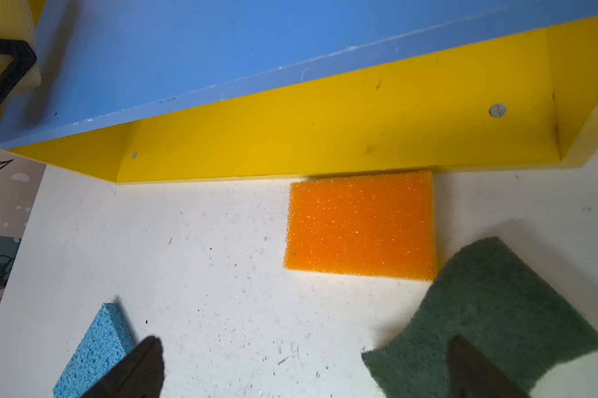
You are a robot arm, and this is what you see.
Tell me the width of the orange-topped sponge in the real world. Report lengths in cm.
7
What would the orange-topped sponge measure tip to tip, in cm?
11
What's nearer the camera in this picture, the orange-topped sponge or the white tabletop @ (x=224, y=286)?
orange-topped sponge
